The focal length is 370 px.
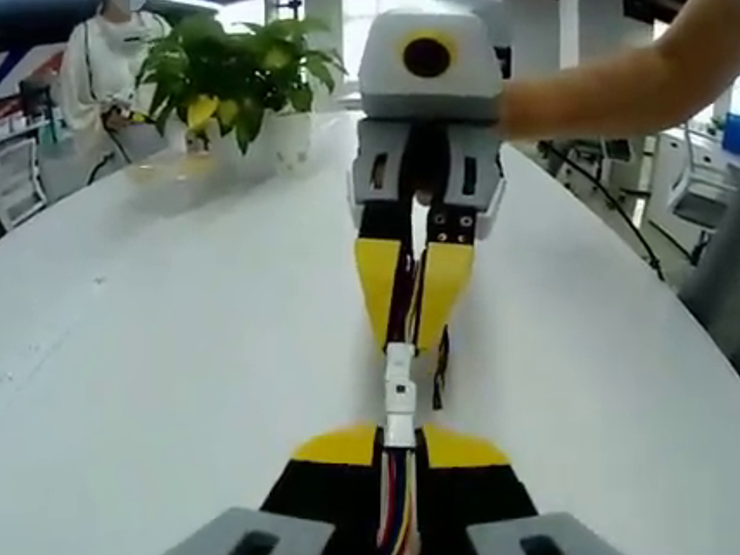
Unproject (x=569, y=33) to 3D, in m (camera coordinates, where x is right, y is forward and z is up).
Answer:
(2.643, 3.577, 3.299)

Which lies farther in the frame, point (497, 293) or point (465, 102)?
point (497, 293)

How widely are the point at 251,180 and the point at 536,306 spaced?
1.699 feet

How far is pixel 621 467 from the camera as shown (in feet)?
0.46

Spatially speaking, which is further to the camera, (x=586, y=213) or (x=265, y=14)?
(x=265, y=14)

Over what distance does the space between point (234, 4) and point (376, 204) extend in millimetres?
6383

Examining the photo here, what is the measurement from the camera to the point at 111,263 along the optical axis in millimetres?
375

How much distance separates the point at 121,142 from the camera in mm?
999

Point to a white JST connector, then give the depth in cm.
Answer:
[400,398], 13.1 cm

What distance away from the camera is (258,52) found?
0.48 metres

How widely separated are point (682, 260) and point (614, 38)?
3451 millimetres

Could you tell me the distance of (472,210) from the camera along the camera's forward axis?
0.538 feet

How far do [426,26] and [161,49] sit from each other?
0.57 metres

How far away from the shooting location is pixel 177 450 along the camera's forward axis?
17.1cm

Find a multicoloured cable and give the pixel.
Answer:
(395,510)

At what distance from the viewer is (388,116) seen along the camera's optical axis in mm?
193

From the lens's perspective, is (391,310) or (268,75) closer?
(391,310)

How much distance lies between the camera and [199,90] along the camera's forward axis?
46.4cm

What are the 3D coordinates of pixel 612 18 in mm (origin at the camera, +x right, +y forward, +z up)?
(3136, 3088, 3417)
